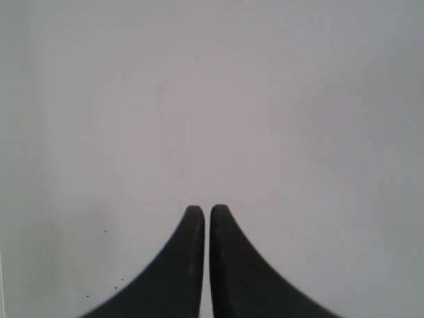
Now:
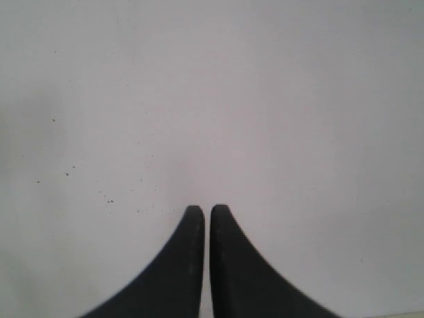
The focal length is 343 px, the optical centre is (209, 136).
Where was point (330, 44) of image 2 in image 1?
[369, 147]
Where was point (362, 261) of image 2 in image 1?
out of view
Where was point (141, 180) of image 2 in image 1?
hidden
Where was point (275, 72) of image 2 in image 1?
[317, 176]
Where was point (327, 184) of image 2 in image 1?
[391, 294]
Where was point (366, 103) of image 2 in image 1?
[418, 204]
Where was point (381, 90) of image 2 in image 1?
out of view
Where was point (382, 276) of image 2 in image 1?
out of view
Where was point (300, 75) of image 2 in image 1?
[343, 177]
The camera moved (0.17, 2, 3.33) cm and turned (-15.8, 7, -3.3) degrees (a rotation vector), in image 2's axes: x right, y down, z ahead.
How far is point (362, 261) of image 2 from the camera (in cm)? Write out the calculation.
Match in image 1: out of view, so can't triangulate
Estimated depth ≈ 63.5 cm
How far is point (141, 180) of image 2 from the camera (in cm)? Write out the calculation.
Match in image 1: hidden, so can't triangulate
Estimated depth ≈ 76.2 cm
